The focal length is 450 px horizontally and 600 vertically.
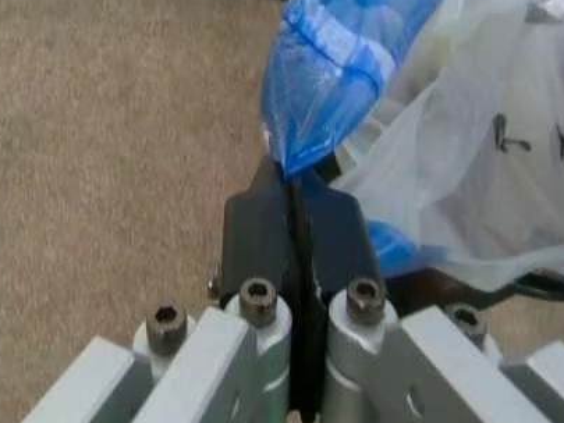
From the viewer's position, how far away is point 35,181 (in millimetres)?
420

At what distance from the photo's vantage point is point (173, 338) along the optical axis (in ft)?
0.282

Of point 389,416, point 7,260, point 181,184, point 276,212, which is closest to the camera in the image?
point 389,416

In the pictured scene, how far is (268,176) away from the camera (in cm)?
12.8

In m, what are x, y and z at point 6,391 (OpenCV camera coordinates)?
(-0.228, 0.112, 0.360)

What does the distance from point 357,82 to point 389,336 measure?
0.061 meters

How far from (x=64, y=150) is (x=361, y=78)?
395 millimetres

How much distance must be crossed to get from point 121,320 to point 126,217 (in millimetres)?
77

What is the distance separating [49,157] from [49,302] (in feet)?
0.362

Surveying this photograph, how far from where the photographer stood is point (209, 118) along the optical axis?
19.95 inches

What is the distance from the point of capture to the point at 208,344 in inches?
2.95

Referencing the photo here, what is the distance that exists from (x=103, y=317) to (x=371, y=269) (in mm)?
362

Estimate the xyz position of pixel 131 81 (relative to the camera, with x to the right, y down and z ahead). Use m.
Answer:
(-0.167, -0.108, 0.485)

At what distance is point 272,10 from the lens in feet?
1.896

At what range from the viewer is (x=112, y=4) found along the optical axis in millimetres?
502

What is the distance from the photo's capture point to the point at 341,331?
0.087m

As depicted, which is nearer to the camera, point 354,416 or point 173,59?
point 354,416

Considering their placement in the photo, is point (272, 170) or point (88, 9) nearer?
point (272, 170)

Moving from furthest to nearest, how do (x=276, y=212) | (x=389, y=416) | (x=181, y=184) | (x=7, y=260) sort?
1. (x=181, y=184)
2. (x=7, y=260)
3. (x=276, y=212)
4. (x=389, y=416)

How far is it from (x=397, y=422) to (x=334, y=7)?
8.4 centimetres

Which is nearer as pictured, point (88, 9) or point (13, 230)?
point (13, 230)

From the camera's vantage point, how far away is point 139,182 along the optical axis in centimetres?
45.7

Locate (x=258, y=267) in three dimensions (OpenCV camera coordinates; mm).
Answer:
(-5, 9, 99)
